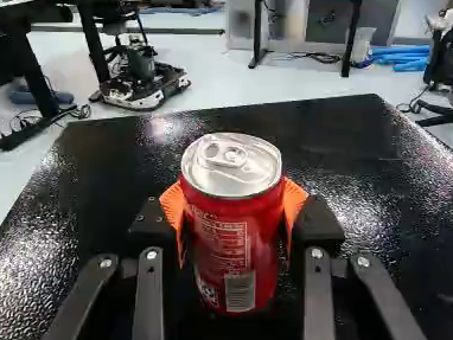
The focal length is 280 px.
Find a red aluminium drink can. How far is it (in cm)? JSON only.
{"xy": [233, 180], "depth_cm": 13.8}
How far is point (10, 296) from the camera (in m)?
0.193
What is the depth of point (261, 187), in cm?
13.4
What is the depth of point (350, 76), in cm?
258.9
